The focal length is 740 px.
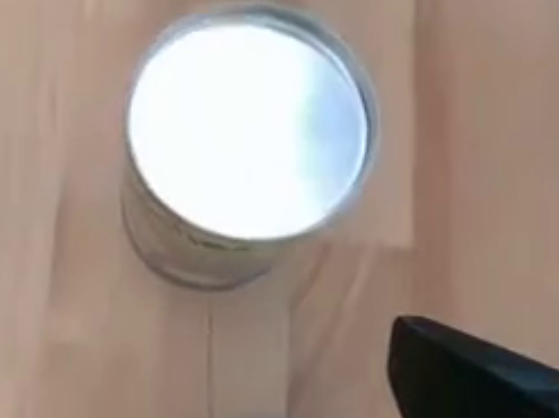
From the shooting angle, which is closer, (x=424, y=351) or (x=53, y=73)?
(x=424, y=351)

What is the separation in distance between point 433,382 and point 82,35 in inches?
9.19

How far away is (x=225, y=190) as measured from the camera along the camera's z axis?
0.631ft

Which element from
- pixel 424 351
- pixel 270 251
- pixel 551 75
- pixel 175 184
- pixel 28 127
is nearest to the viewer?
pixel 424 351

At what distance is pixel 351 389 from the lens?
278 mm

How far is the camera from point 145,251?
262mm

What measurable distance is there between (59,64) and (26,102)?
0.070 ft

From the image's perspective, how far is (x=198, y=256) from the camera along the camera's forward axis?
0.22m

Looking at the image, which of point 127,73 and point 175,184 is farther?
point 127,73

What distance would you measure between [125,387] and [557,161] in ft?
0.62

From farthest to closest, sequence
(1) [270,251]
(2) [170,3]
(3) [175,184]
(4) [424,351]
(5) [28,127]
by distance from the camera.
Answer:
(2) [170,3] → (5) [28,127] → (1) [270,251] → (3) [175,184] → (4) [424,351]

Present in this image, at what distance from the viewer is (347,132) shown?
201 mm

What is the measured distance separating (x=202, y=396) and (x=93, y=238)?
71mm

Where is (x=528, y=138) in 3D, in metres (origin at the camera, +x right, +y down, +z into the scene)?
(0.094, -0.028, 0.320)

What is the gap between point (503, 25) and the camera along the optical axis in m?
0.33

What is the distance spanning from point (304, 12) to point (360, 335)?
5.24 inches

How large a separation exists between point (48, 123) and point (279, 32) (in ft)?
0.39

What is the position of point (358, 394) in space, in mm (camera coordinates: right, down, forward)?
(27, 67, 279)

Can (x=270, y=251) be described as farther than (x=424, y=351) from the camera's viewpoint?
Yes

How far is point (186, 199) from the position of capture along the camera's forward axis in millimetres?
190

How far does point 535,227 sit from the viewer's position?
31.0 centimetres

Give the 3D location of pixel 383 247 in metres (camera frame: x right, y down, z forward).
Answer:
(0.037, 0.015, 0.295)

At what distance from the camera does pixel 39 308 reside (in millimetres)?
260
